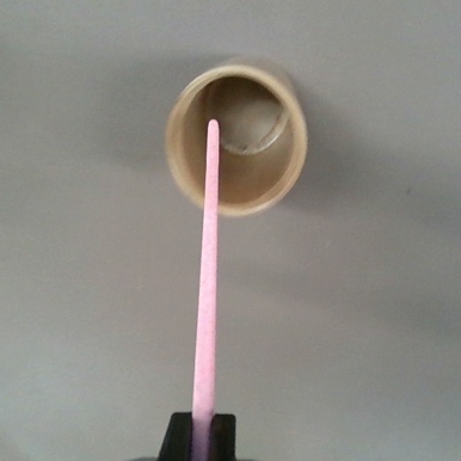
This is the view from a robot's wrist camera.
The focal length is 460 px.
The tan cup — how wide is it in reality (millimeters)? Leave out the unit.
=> 78
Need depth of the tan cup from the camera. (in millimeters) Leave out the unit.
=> 350
